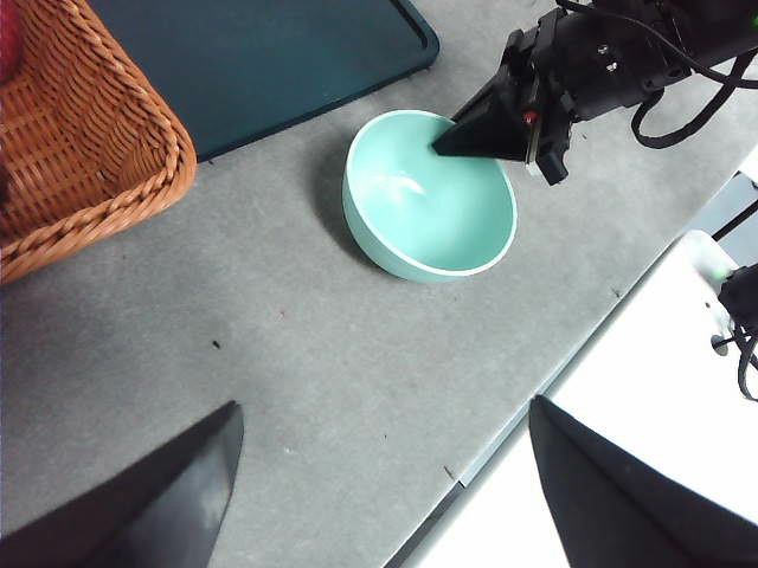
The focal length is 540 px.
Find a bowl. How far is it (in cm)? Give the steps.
Location: (422, 201)
Endpoints: (429, 113), (429, 282)
Size in the image = 282 − 113 = 169 px
Real size ≈ 11.7 cm
Distance from the camera = focal length × real size / size in the image = 540 × 11.7 / 169 = 37.4 cm
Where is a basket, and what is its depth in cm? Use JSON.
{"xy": [71, 167], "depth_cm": 30.4}
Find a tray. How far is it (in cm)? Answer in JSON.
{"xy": [261, 59], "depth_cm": 39.4}
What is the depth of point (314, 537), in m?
0.288
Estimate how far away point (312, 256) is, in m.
0.353
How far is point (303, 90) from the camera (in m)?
0.398
